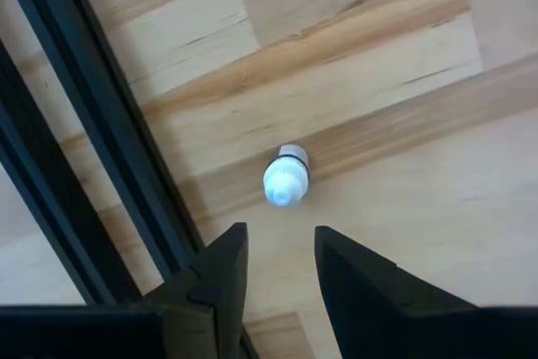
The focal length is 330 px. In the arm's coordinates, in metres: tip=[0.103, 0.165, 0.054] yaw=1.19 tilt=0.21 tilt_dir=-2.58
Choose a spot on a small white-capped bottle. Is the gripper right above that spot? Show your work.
Small white-capped bottle: pixel (286, 180)
Where the gripper would land: (291, 194)
Gap right in the image ≈ 0.001 m
Gap up in the image ≈ 0.017 m
Image right, in the arm's axes = (cos(yaw), sin(yaw)) = (cos(1.19), sin(1.19)) = (0.372, 0.928)
Image up, in the arm's axes = (-sin(yaw), cos(yaw)) = (-0.928, 0.372)
Move = gap right × image right + gap up × image up = 0.001 × (0.372, 0.928) + 0.017 × (-0.928, 0.372) = (-0.015, 0.007) m
Goal = tip + move = (0.103, 0.165) + (-0.015, 0.007) = (0.088, 0.172) m
Length of the move = √((-0.015)² + 0.007²) = 0.017 m
Lined up (within 0.02 m)? 0.017 < 0.02, so yes
